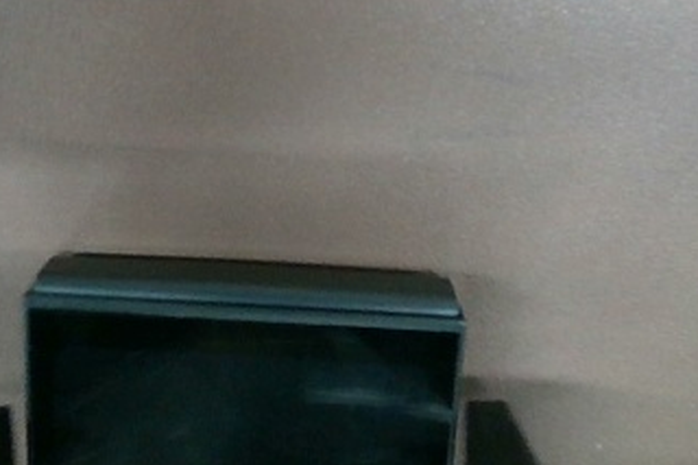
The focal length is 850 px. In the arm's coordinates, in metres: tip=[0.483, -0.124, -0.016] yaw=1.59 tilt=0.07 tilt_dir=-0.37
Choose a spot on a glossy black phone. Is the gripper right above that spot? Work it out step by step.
Glossy black phone: pixel (234, 455)
Going straight down, the gripper lands at: (239, 426)
Offset right in the picture ≈ 0.002 m
Offset up in the picture ≈ 0.011 m, after correcting for the viewing angle (in raw pixels, the point is below the landing spot)
Picture right, in the arm's axes = (cos(yaw), sin(yaw)) = (cos(1.59), sin(1.59)) = (-0.019, 1.000)
Picture up, in the arm's axes = (-sin(yaw), cos(yaw)) = (-1.000, -0.019)
Move = offset right × picture right + offset up × picture up = 0.002 × (-0.019, 1.000) + 0.011 × (-1.000, -0.019) = (-0.011, 0.002) m
New position = tip + move = (0.483, -0.124) + (-0.011, 0.002) = (0.472, -0.122) m
Distance to move = √((-0.011)² + 0.002²) = 0.011 m
Lined up (within 0.02 m)? 0.011 < 0.02, so yes
